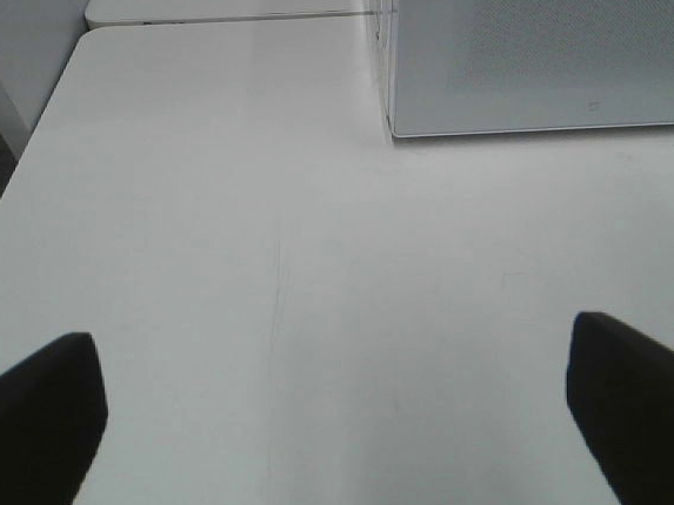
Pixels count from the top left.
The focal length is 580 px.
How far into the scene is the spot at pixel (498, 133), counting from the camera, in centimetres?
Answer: about 54.0 centimetres
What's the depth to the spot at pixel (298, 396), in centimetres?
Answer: about 39.1 centimetres
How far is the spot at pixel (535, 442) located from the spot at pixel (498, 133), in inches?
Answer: about 11.4 inches
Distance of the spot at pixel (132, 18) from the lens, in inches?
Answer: about 27.7 inches
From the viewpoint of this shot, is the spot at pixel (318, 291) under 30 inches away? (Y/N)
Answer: Y
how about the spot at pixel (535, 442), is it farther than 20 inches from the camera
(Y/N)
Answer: N
